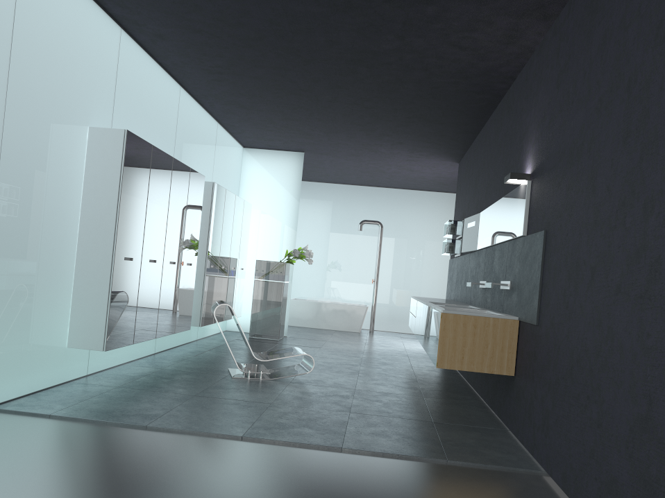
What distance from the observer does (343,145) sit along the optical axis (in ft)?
38.2

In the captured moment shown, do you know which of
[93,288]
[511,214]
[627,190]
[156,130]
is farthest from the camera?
[156,130]

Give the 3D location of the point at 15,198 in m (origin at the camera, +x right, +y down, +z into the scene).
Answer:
(-2.60, -0.41, 5.06)

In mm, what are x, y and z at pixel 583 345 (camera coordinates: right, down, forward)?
(1633, 631, 3987)

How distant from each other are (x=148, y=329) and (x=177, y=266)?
1.11 metres

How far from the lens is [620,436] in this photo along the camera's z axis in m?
3.26

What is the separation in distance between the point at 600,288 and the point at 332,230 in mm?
12670

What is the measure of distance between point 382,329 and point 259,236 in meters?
5.08

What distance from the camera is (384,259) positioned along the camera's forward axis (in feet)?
53.1

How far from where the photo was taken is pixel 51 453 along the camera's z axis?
3.98 m

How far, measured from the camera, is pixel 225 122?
1069cm

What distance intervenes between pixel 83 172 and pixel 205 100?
363 cm

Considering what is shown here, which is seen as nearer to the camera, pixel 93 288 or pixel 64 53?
pixel 64 53

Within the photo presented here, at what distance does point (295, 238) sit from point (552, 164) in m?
7.76

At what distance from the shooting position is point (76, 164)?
19.7 ft

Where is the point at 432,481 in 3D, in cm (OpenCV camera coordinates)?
(68, 158, 413)

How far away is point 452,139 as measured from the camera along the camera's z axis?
1036 cm

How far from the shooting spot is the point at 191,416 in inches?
206

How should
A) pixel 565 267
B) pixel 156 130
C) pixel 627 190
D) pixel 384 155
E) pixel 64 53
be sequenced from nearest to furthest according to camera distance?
pixel 627 190, pixel 565 267, pixel 64 53, pixel 156 130, pixel 384 155

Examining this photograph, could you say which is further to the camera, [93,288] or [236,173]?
[236,173]

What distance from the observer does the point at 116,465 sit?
3.87 metres

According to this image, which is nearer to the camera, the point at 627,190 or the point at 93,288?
the point at 627,190

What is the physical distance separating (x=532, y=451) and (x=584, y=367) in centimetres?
134
